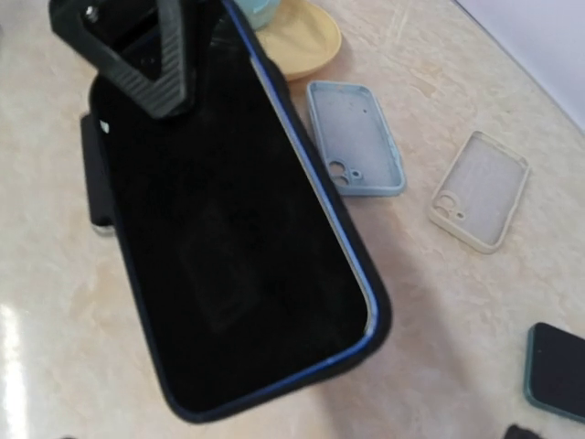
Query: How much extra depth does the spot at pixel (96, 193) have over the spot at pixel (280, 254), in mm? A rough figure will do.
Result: 229mm
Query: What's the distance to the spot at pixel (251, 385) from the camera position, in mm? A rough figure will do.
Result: 127mm
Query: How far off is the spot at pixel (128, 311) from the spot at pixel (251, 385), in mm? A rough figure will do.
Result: 217mm
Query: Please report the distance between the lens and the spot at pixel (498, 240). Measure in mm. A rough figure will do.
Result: 403mm
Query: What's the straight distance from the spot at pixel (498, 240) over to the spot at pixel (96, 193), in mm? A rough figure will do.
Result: 352mm
